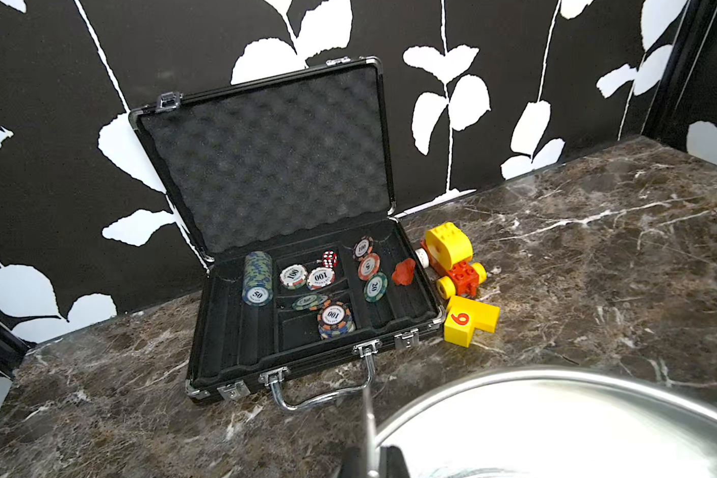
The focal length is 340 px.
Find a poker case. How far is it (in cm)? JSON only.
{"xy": [233, 336], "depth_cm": 42.4}
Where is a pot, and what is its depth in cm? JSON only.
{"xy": [581, 380], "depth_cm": 18.0}
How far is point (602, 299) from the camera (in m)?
0.418
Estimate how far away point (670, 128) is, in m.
0.702
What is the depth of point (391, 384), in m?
0.376
